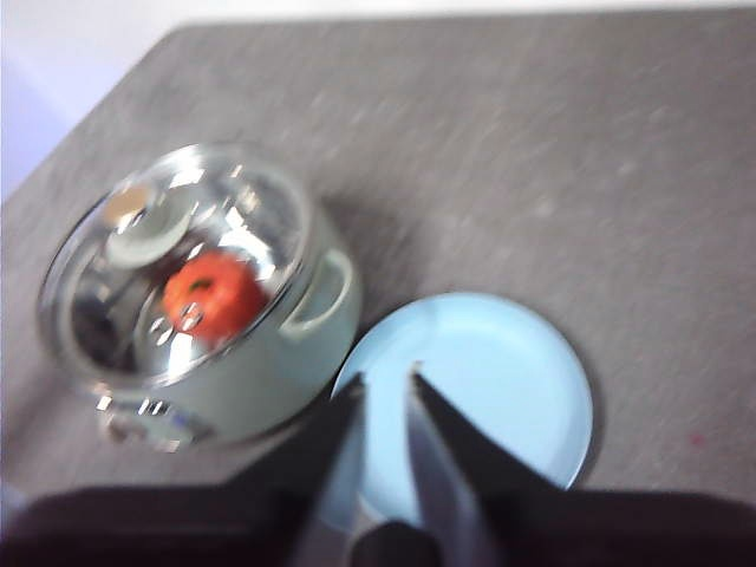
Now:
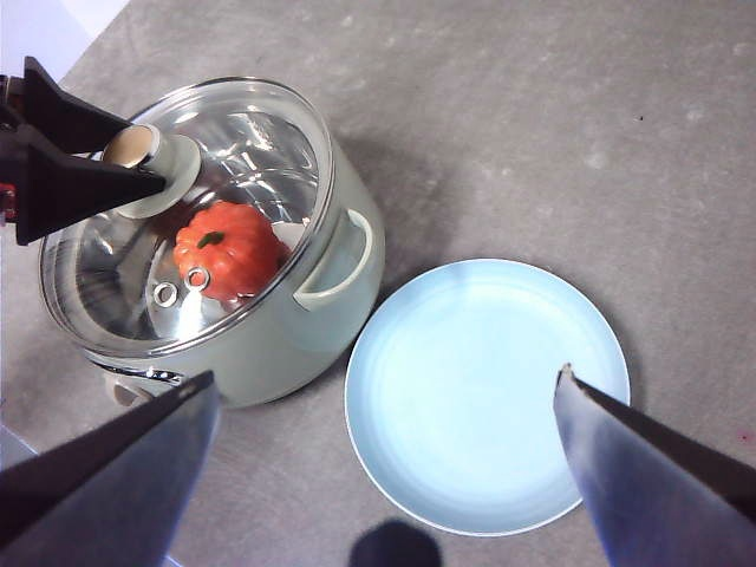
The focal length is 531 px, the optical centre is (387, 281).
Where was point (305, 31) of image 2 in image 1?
[280, 110]
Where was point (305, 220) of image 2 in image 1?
[287, 265]
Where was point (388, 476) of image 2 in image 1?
[372, 502]
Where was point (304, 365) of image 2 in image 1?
[288, 399]
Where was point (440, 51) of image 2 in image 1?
[402, 123]
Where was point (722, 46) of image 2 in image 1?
[644, 111]
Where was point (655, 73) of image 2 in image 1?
[589, 136]
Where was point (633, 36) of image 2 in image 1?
[569, 106]
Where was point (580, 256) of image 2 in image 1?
[538, 291]
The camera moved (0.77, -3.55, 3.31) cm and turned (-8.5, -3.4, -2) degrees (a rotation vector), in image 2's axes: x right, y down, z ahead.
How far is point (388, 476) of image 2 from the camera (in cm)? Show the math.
Same point in image 1: (372, 502)
Lens distortion: small
Without the rotation = (372, 502) rotated by (8.5, 3.4, 2) degrees = (398, 414)
Disparity in y = 414 - 476 = -62 px
Pixels from centre = 414 - 281 = 133 px
Depth = (focal length · move down - pixels from centre · move ahead) / disparity = (531 · (-3.55) - 133 · 3.31) / (-62) = (-1885.05 - 440.23) / (-62) = -2325.28 / (-62) = 37.5 cm
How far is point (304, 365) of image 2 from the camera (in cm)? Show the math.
Same point in image 1: (288, 399)
Lens distortion: small
Without the rotation = (288, 399) rotated by (8.5, 3.4, 2) degrees = (319, 315)
Disparity in y = 315 - 365 = -50 px
Pixels from centre = 315 - 281 = 34 px
Depth = (focal length · move down - pixels from centre · move ahead) / disparity = (531 · (-3.55) - 34 · 3.31) / (-50) = (-1885.05 - 112.54) / (-50) = -1997.59 / (-50) = 40.0 cm
